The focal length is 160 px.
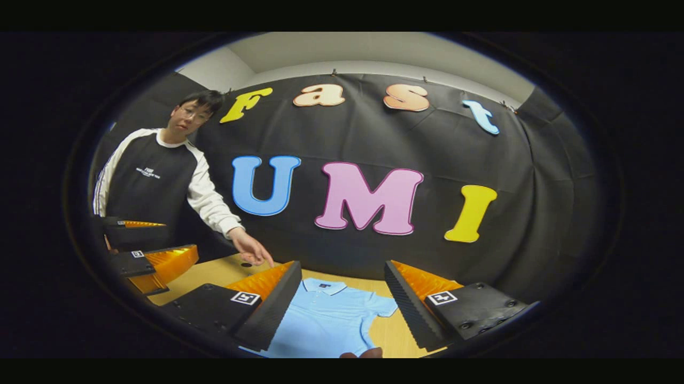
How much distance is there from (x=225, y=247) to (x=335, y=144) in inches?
31.84

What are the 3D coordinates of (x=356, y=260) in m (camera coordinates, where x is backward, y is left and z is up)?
(-0.640, -0.060, -0.264)

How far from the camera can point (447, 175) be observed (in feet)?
1.65

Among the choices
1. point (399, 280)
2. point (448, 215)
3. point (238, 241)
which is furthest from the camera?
point (448, 215)

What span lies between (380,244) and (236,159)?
74.9cm

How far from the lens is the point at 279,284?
0.10m

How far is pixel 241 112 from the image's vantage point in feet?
1.74

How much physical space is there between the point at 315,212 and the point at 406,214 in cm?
33.8

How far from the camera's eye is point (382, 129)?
0.51 metres

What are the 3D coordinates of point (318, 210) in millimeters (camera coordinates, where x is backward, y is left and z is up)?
(-594, 88, -25)

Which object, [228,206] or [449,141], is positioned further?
[228,206]

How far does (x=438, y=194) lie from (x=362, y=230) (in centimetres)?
33.0

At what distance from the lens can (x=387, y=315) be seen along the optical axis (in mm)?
419

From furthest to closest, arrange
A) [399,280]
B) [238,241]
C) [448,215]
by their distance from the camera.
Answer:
[448,215], [238,241], [399,280]

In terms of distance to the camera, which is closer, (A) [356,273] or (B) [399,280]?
(B) [399,280]

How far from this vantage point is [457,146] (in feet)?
1.54

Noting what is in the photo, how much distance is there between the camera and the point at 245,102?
520 mm

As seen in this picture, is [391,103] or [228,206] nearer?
[391,103]

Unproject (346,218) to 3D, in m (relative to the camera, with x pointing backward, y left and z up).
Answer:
(-0.587, -0.015, -0.055)

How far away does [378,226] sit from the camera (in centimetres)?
57.8

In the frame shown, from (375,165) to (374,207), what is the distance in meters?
0.17

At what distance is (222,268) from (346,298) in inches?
23.92

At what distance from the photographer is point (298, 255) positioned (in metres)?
0.68
